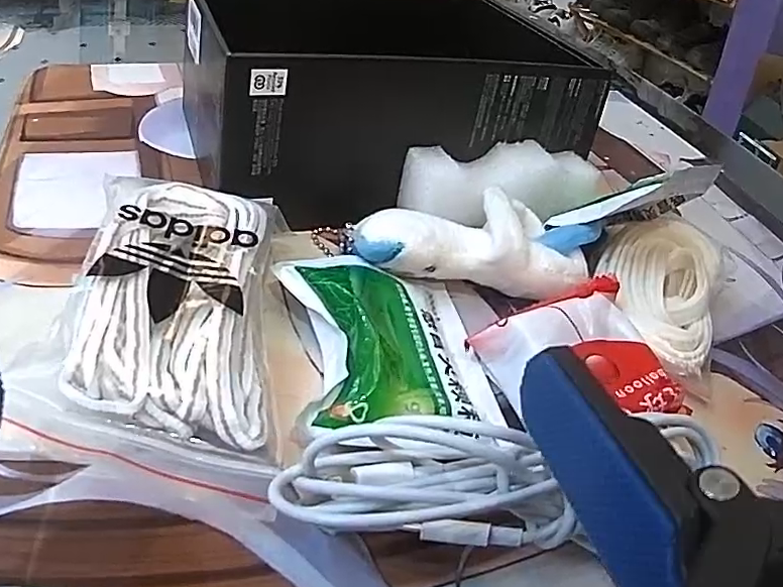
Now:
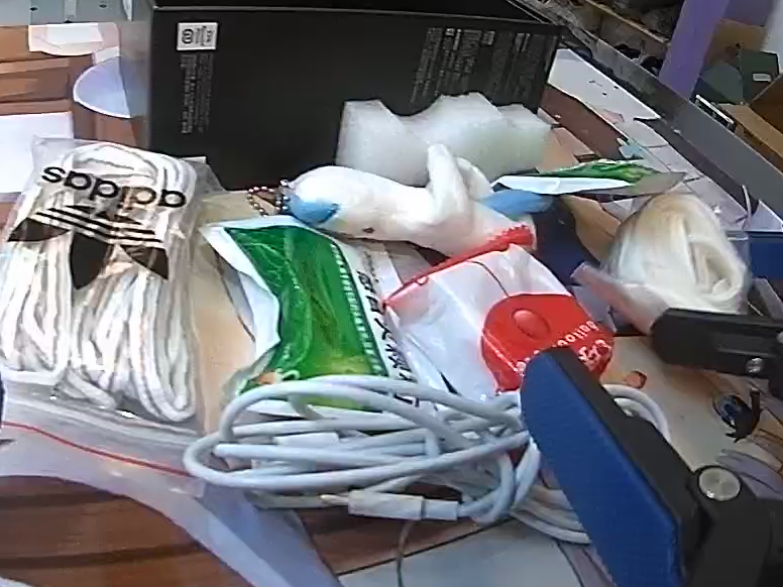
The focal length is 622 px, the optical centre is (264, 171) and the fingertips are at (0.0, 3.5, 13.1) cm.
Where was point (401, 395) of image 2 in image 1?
[466, 431]
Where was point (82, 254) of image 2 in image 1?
[159, 290]
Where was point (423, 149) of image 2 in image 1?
[480, 192]
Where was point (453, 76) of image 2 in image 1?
[509, 121]
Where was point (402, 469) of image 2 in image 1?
[477, 505]
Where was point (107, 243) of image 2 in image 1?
[183, 280]
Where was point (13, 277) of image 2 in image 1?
[92, 310]
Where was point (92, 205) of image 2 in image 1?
[167, 242]
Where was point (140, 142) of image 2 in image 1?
[209, 182]
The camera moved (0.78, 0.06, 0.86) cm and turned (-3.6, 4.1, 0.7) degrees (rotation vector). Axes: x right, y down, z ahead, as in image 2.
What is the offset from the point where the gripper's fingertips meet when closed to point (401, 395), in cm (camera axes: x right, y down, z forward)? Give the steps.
Same point in image 1: (466, 431)
Lens distortion: too large to triangulate
Depth by eye ≈ 13.5 cm
Right of the camera ≈ 3.2 cm
Down from the camera ≈ 5.2 cm
From the fingertips = (right, down, depth) − fingertips = (3.2, 5.2, 13.5) − (0.0, 3.5, 13.1) = (3.2, 1.7, 0.4) cm
If I closed now, would that point be between the fingertips? maybe
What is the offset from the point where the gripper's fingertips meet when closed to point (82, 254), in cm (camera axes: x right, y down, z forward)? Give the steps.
Same point in image 1: (159, 290)
Lens distortion: too large to triangulate
Depth by eye ≈ 16.4 cm
Right of the camera ≈ -5.0 cm
Down from the camera ≈ 2.3 cm
From the fingertips = (right, down, depth) − fingertips = (-5.0, 2.3, 16.4) − (0.0, 3.5, 13.1) = (-5.0, -1.2, 3.3) cm
If I closed now, would that point be between the fingertips? no
